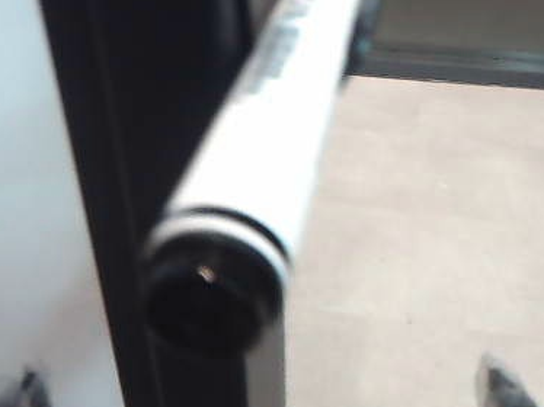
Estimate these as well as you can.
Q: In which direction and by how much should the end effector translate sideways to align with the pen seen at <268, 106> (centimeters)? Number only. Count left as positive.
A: -0.1
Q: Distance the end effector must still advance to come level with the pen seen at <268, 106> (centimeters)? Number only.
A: 1.1
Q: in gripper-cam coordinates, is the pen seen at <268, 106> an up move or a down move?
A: up
